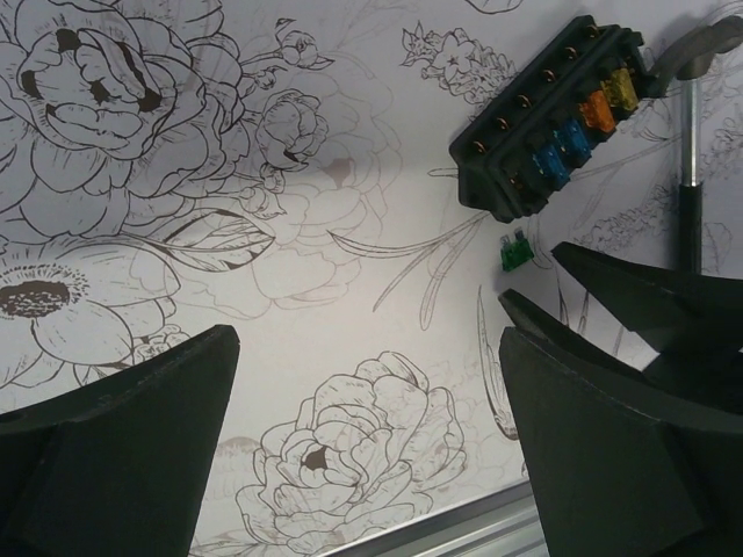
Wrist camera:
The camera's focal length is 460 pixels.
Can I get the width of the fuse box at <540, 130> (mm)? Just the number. 50
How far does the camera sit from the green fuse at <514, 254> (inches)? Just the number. 9.9
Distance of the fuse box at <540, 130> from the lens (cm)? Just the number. 20.2
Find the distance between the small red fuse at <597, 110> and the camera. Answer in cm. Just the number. 19.9
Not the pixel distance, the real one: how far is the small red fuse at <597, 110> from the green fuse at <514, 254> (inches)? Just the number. 3.3
